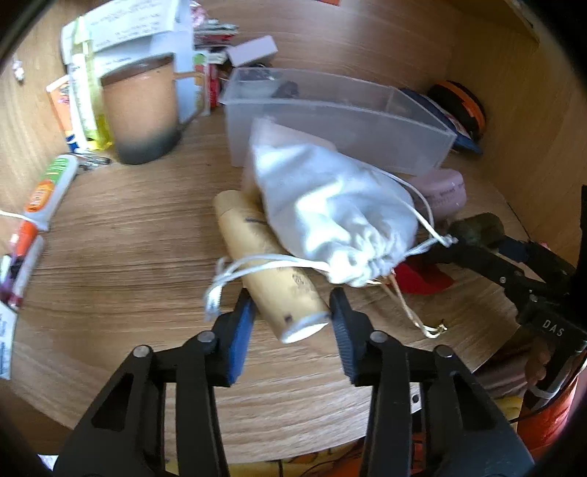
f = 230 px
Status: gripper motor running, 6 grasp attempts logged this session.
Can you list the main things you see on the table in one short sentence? I see a tan tube, a crumpled pale item with white straps, a grey bin, a brown cup-like container and some pens or markers.
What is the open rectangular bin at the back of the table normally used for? Holding or storing small items
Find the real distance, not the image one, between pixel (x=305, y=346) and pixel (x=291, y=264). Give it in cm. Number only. 6.7
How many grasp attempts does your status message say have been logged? The status message says 6 grasp attempts have been logged.
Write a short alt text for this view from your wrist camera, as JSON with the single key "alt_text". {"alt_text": "Black gripper fingers reaching over a cluttered round wooden table"}
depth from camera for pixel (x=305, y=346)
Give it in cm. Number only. 14.0
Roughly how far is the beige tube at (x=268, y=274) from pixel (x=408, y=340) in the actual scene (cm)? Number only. 12.4
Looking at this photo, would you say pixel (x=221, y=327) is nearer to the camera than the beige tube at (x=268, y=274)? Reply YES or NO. YES
